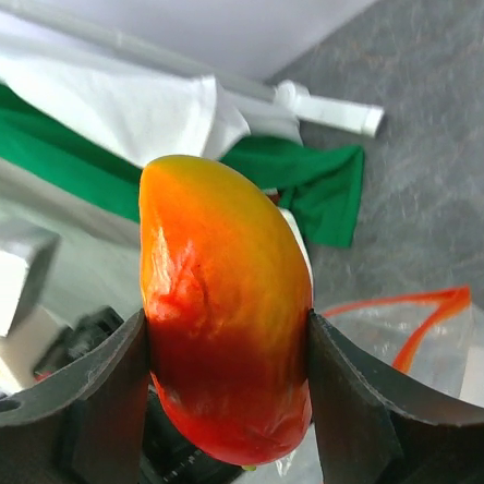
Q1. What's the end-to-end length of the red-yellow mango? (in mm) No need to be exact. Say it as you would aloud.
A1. Ninety-seven millimetres

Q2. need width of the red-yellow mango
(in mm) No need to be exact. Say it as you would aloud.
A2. Fifty-two millimetres

